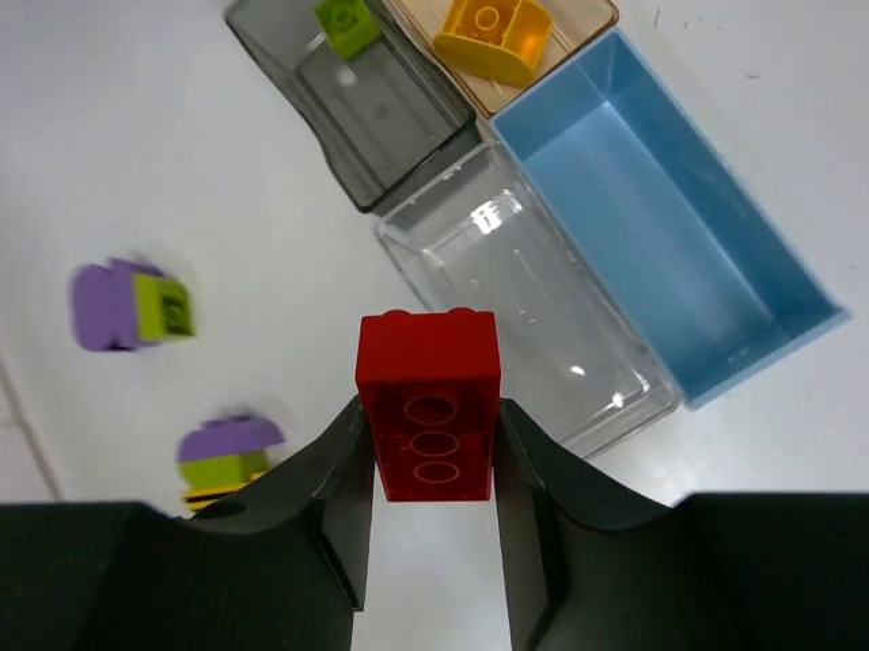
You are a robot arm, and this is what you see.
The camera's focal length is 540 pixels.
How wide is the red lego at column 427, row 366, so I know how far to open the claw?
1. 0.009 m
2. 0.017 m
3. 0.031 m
3
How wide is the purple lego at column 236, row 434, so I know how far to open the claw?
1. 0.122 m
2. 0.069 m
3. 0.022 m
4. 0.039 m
3
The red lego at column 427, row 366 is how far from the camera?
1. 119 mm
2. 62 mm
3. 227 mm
1
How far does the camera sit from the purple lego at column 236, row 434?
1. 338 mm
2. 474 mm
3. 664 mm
1
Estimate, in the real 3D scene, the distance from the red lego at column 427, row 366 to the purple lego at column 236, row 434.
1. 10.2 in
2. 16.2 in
1
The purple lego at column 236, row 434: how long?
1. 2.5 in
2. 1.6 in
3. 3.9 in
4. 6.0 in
1
